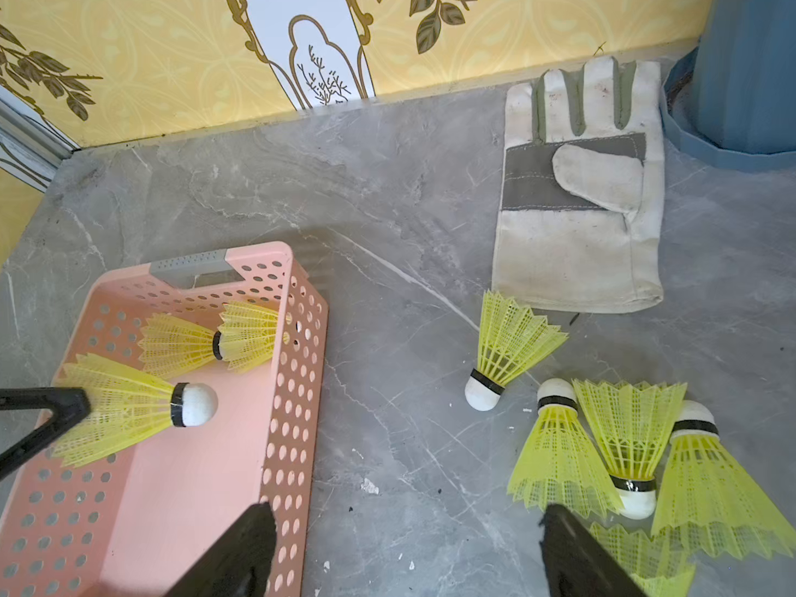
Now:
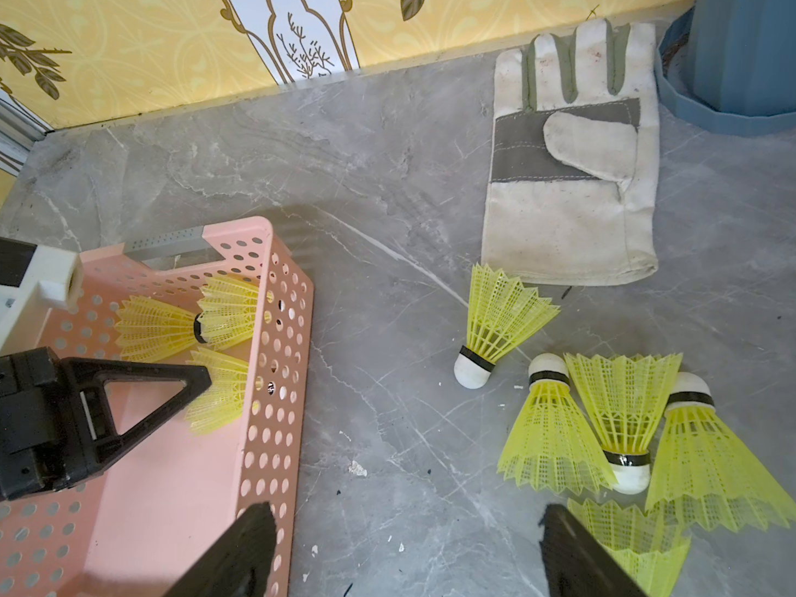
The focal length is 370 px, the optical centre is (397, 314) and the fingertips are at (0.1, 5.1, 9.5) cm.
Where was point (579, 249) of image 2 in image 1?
[587, 277]
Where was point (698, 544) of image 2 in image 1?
[703, 570]
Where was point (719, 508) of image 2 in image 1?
[724, 536]
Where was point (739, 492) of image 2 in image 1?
[743, 520]
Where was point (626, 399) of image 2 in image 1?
[632, 426]
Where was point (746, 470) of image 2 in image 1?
[749, 499]
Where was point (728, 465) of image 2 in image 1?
[732, 494]
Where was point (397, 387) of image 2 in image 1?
[408, 407]
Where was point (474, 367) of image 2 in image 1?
[484, 390]
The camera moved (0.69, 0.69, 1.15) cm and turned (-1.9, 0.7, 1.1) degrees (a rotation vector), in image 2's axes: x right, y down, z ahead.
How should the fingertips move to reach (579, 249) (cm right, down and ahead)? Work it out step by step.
Match in image 1: (587, 277)
Lens distortion: small, but non-square pixels can throw off triangulation
Depth by eye ≈ 29.0 cm
Right of the camera ≈ 14.2 cm
Down from the camera ≈ -4.8 cm
Offset = (right, down, depth) - fingertips = (14.2, -4.8, 29.0) - (0.1, 5.1, 9.5) = (14.1, -9.9, 19.5) cm
Would the fingertips close on that exact spot? no
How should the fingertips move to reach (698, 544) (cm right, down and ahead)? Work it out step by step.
Match in image 1: (703, 570)
Lens distortion: small
Without the rotation = (703, 570) rotated by (1.9, -0.7, -1.1) degrees = (694, 544)
Disparity in x = 694 - 698 = -4 px, too small to triangulate
Depth by eye ≈ 21.6 cm
Right of the camera ≈ 17.6 cm
Down from the camera ≈ 12.6 cm
Offset = (right, down, depth) - fingertips = (17.6, 12.6, 21.6) - (0.1, 5.1, 9.5) = (17.5, 7.5, 12.1) cm
Would the fingertips close on that exact spot? no
